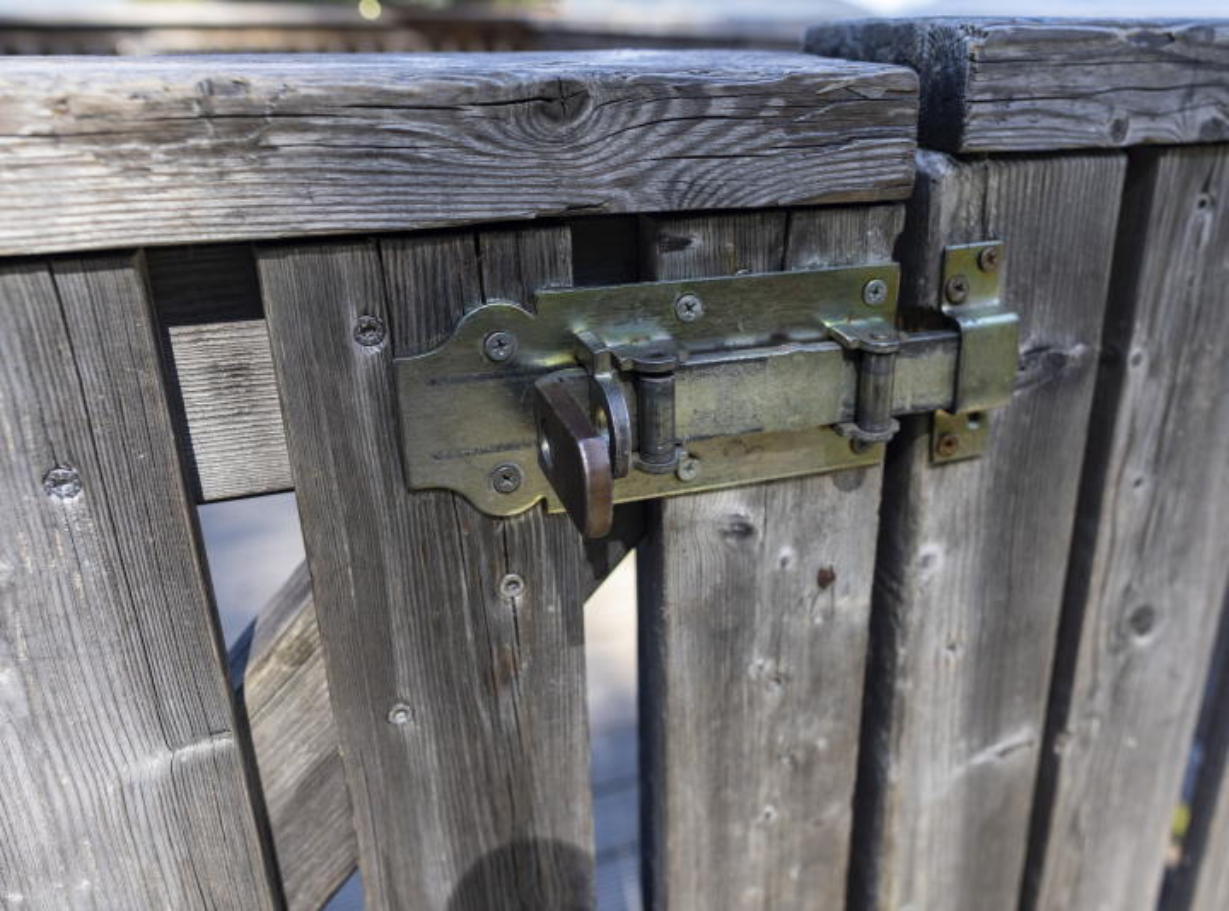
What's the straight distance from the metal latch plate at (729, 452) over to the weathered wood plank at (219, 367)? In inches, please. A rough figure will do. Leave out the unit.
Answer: 8
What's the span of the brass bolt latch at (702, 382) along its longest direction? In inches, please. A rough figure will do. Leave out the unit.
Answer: 9
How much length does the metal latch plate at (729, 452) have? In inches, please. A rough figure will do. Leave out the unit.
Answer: 8
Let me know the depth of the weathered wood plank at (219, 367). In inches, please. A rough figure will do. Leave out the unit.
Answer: 16
